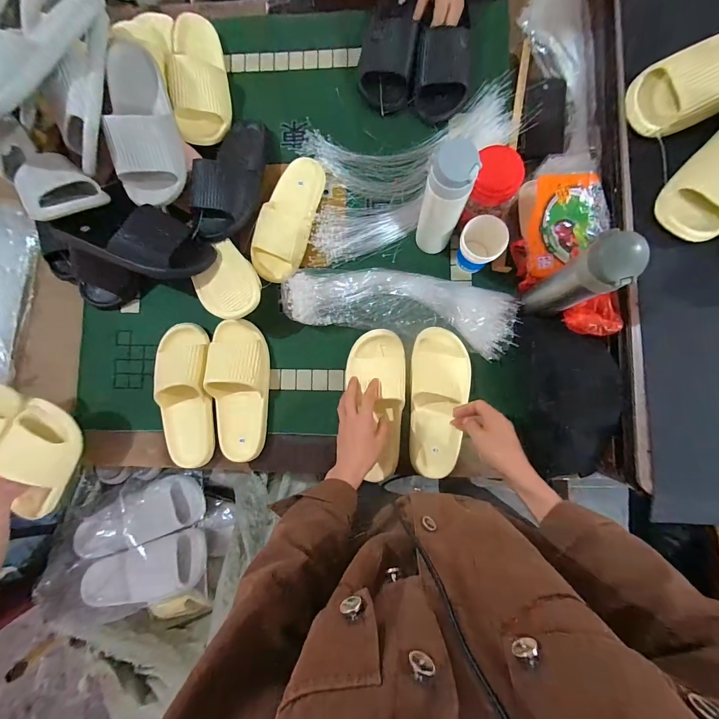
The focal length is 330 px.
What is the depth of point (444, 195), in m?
0.487
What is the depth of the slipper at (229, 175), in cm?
61.5
